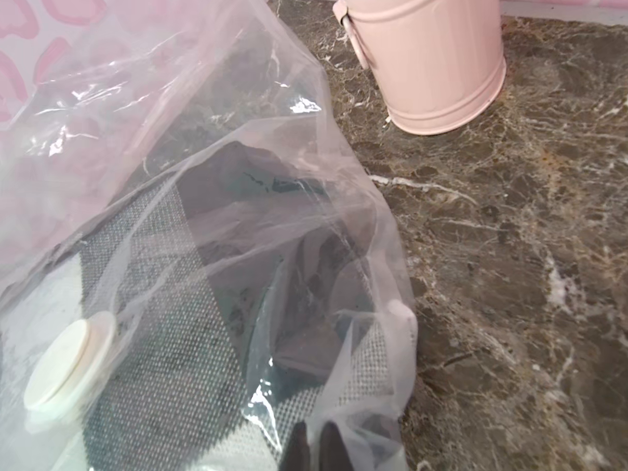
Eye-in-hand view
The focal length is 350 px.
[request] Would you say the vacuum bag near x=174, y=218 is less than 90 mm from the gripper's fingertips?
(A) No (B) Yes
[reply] (A)
